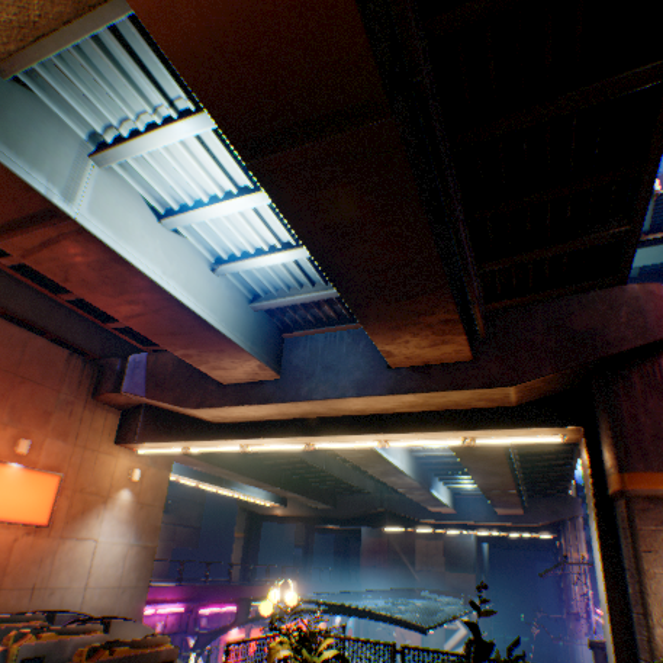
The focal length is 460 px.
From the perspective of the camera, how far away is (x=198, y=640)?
22.9m

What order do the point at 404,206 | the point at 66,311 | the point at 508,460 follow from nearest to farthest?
the point at 404,206 < the point at 66,311 < the point at 508,460

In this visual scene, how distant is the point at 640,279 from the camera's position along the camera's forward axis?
35554 mm

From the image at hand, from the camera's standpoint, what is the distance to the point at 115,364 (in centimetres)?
1666

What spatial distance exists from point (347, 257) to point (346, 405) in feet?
18.8

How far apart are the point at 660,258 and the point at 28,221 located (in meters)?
36.1

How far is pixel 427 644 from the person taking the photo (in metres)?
44.0

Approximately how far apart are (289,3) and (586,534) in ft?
243

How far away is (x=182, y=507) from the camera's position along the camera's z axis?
5392cm

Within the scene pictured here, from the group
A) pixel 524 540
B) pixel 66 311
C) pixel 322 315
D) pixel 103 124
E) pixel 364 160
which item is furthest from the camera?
pixel 524 540

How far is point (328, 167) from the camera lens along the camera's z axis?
6526 millimetres

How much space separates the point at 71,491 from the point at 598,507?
50.9ft

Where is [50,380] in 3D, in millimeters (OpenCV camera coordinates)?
(-9267, 1670, 14914)

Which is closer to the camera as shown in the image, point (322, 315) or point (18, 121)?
point (18, 121)

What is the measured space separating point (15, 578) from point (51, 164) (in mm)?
12236

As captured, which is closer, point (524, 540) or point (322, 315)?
point (322, 315)

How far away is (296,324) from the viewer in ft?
45.7

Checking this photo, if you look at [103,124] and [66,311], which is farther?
[66,311]

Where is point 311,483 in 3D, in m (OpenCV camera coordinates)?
(-1.81, 13.36, 39.24)

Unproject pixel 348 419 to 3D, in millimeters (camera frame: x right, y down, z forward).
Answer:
(501, 2684, 13641)

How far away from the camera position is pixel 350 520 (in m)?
43.8

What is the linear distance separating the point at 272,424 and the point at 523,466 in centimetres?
2073

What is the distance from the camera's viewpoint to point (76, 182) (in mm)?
7928
